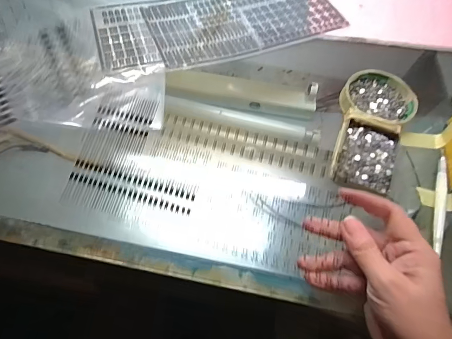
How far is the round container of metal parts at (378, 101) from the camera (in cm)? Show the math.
Edge pixels: (340, 92), (418, 108)
Real size ≈ 10.0 cm
Size in the image = √((418 - 340)² + (108 - 92)²) = 80 px
Focal length ≈ 330 px
Depth = focal length · real size / size in the image = 330 · 10.0 / 80 = 41.2 cm
